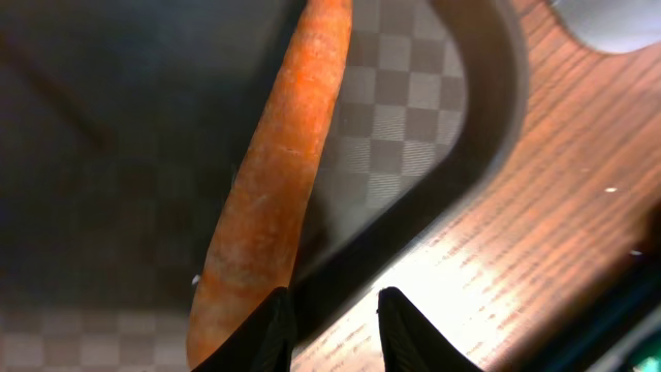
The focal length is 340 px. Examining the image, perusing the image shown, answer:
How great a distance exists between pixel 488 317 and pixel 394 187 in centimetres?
6.8

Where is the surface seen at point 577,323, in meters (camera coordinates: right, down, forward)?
(0.101, 0.057, 0.137)

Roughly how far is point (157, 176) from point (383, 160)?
0.260 ft

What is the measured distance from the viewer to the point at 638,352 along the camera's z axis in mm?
124

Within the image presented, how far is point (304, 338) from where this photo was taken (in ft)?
0.39

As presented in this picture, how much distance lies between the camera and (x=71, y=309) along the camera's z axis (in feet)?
0.38

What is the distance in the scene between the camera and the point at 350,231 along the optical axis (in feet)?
0.41

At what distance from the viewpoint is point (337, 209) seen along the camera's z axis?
123 millimetres

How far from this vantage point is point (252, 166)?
9.9 cm

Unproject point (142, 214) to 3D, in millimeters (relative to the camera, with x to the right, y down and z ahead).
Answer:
(-66, 10, 115)

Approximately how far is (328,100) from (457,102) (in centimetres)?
5.2

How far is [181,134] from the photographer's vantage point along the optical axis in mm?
114

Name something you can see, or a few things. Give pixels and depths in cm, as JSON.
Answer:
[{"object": "carrot", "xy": [280, 176], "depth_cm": 9.8}]

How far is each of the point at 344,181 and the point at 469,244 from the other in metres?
0.06

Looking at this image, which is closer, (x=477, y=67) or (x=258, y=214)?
(x=258, y=214)

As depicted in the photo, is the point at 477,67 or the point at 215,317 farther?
the point at 477,67

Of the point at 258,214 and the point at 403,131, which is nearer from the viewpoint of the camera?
the point at 258,214

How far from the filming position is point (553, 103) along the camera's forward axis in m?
0.13
